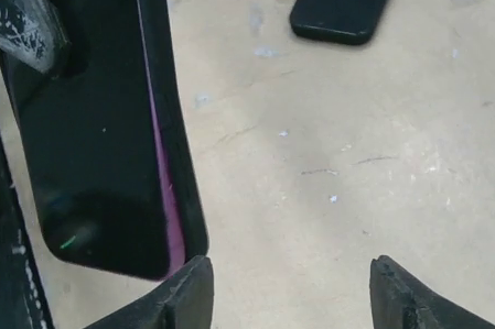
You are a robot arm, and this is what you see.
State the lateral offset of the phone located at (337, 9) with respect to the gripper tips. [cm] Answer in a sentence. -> To be in line with the phone located at (337, 9), the fingertips should slide 3.6 cm to the right.
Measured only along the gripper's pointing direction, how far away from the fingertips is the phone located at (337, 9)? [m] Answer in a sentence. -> The forward distance from the fingertips along the gripper's pointing direction to the phone located at (337, 9) is 0.307 m.
